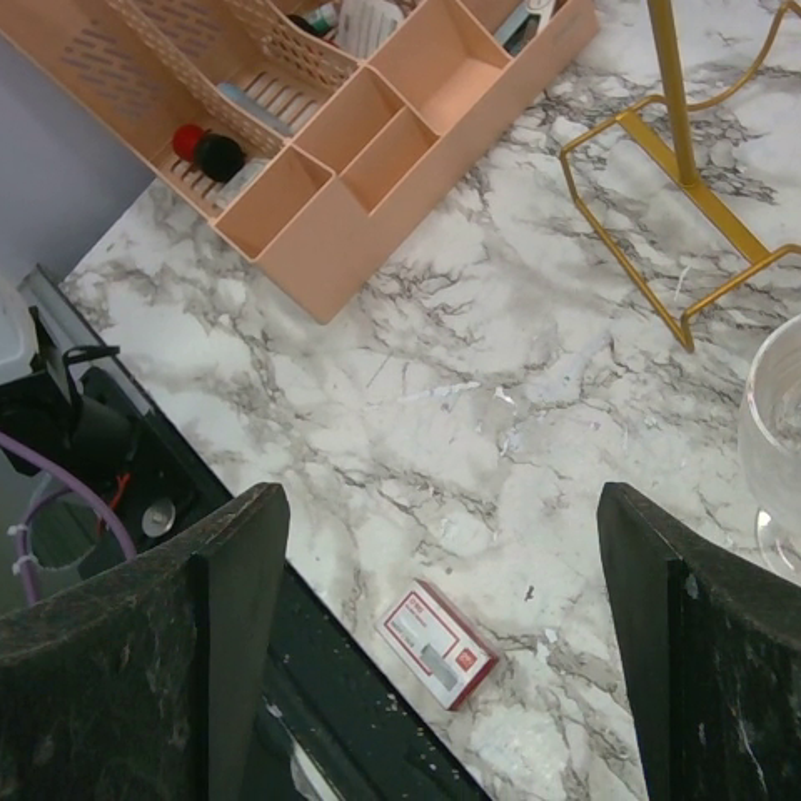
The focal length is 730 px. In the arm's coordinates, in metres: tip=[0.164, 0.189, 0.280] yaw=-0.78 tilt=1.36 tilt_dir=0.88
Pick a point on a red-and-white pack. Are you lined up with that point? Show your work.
Red-and-white pack: pixel (424, 629)
Spot straight below the gripper: (659, 662)
Error right in the image ≈ -0.127 m
Error up in the image ≈ 0.023 m
Image right, in the arm's axes = (cos(yaw), sin(yaw)) = (cos(-0.78), sin(-0.78)) = (0.711, -0.703)
Image up, in the arm's axes = (-sin(yaw), cos(yaw)) = (0.703, 0.711)
Move = error right · image right + error up · image up = -0.127 · (0.711, -0.703) + 0.023 · (0.703, 0.711) = (-0.074, 0.106) m
Target = tip + move = (0.164, 0.189) + (-0.074, 0.106) = (0.090, 0.295) m
Length of the move = √((-0.074)² + 0.106²) = 0.129 m
Lined up (within 0.02 m)? 0.129 ≥ 0.02, so no
